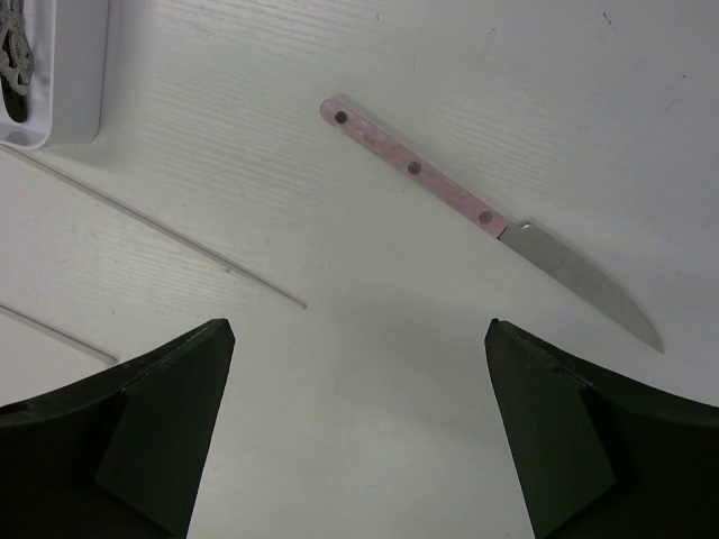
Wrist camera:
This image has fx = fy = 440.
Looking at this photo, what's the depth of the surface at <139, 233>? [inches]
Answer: 10.4 in.
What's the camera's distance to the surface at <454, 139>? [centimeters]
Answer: 23.0 cm.
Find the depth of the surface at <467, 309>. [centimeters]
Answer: 25.8 cm.
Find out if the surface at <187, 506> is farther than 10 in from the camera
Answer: No.
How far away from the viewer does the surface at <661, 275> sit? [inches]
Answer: 9.5 in.
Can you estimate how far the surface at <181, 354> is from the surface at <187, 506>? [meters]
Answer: 0.041 m.
